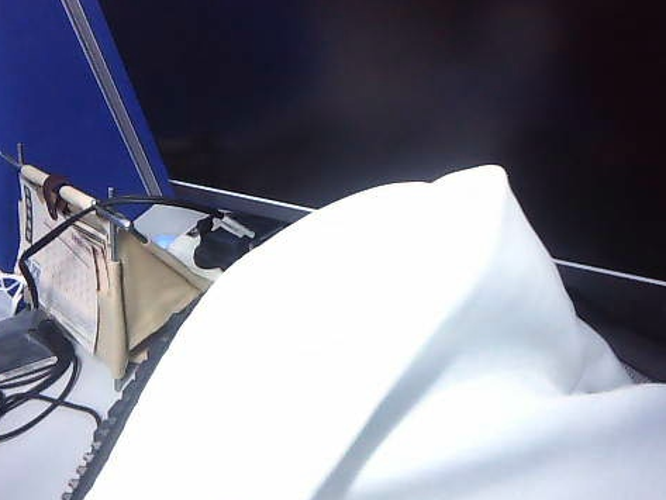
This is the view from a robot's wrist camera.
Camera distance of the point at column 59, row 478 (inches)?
Depth: 19.7 in.
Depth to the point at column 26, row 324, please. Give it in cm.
I'd say 58.5 cm.
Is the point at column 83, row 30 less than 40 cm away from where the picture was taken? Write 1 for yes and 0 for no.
0
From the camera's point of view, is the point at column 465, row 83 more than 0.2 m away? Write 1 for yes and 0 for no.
1
